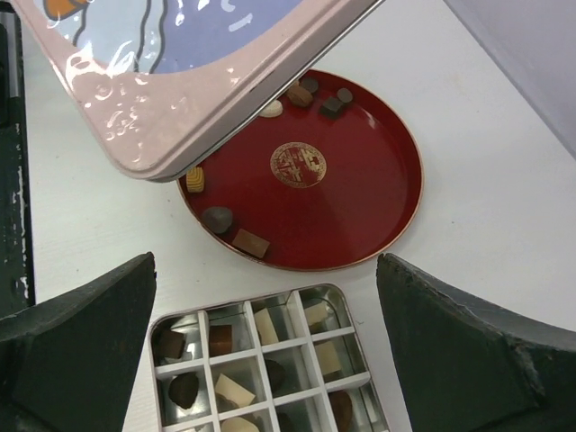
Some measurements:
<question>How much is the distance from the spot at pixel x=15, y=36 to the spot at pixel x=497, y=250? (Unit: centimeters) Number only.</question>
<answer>71.7</answer>
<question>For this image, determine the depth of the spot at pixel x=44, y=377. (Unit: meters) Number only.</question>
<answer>0.073</answer>
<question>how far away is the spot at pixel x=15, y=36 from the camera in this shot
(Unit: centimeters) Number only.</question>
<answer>54.5</answer>
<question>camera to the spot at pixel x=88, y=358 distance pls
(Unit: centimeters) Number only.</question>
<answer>9.1</answer>
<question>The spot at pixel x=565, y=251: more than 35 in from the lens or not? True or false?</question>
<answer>False.</answer>
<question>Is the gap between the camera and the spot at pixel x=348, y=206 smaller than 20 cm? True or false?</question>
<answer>False.</answer>
